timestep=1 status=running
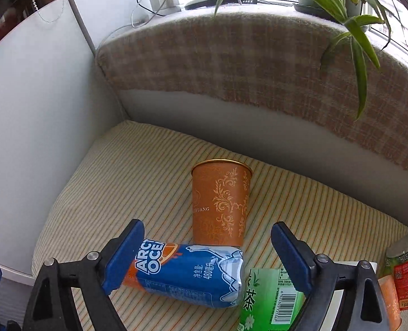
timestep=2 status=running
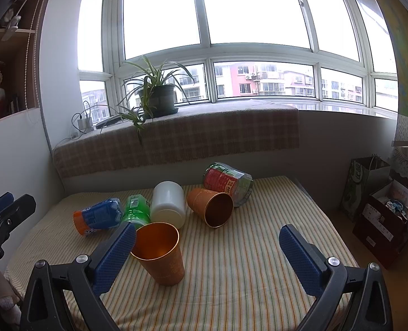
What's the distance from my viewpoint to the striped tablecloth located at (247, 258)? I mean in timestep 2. Looks like 252 mm.
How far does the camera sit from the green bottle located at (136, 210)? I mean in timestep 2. 319 mm or so.
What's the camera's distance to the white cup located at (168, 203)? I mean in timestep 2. Its depth is about 318 mm.
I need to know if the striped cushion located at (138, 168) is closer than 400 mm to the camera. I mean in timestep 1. yep
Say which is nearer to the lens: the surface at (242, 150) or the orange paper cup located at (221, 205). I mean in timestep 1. The nearer one is the orange paper cup located at (221, 205).
